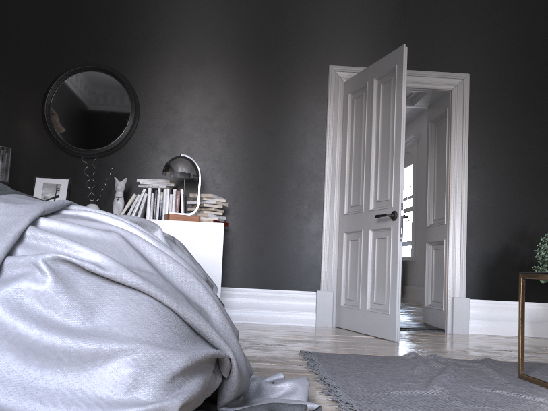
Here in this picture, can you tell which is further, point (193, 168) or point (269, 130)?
point (269, 130)

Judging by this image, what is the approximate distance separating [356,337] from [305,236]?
1243 millimetres

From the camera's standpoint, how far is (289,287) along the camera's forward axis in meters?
5.66

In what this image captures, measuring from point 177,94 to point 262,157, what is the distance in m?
1.03

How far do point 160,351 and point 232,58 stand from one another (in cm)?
465

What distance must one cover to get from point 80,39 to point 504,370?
4685 millimetres

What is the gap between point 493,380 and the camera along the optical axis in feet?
10.1

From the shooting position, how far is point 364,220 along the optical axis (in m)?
5.28

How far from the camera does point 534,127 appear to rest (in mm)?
6022

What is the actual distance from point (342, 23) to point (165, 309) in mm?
4845

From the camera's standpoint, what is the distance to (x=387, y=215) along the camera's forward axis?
4.78 m

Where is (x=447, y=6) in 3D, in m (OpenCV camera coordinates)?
(1.73, -1.98, 6.08)

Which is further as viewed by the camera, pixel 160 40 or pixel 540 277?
pixel 160 40

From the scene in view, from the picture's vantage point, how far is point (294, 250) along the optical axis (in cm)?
570

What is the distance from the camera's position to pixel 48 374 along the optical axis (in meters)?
1.48

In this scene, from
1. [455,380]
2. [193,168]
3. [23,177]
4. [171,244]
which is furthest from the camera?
[23,177]

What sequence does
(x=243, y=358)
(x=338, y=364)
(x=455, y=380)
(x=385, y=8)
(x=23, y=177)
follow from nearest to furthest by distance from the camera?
1. (x=243, y=358)
2. (x=455, y=380)
3. (x=338, y=364)
4. (x=23, y=177)
5. (x=385, y=8)

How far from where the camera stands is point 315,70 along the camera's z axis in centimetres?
590

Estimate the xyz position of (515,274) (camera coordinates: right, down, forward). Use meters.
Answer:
(2.32, 0.67, 5.85)

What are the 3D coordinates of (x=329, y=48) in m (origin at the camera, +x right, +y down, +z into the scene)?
(0.55, -1.54, 5.94)

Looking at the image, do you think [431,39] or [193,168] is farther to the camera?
[431,39]

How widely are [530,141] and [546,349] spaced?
2.18 m

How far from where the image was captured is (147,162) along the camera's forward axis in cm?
567
